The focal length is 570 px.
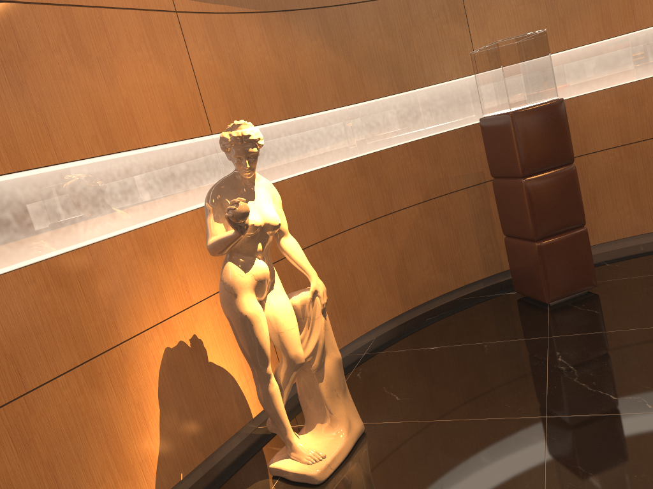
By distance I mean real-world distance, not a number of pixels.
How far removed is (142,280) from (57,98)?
3.21 feet

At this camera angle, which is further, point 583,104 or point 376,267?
point 583,104

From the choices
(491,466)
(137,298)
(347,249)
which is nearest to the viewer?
(491,466)

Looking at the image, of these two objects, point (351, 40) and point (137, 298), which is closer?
point (137, 298)

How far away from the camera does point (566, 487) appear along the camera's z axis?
237 centimetres

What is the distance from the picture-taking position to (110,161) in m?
2.89

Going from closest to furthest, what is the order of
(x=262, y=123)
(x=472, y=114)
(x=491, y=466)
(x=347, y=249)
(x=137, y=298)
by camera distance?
(x=491, y=466) < (x=137, y=298) < (x=262, y=123) < (x=347, y=249) < (x=472, y=114)

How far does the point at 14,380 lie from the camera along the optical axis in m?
2.39

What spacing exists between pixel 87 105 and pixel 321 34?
2.04 metres

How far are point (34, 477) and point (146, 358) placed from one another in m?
0.73

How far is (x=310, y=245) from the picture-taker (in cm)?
413

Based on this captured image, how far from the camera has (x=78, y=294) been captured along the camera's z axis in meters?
2.66

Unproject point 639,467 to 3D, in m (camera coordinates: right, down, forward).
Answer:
(1.32, 0.94, 2.38)

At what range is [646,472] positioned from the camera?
2335 millimetres

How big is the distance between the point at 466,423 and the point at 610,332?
4.21 ft

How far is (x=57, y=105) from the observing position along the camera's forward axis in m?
2.68

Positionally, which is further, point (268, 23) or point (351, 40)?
point (351, 40)

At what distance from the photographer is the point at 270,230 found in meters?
2.80

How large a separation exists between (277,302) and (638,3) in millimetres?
4087

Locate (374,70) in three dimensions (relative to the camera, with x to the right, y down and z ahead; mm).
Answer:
(378, -1389, 4503)

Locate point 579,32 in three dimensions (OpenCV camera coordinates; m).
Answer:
(2.15, -1.81, 4.82)

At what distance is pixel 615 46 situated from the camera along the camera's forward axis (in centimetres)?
482

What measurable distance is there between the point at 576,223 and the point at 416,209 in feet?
4.06
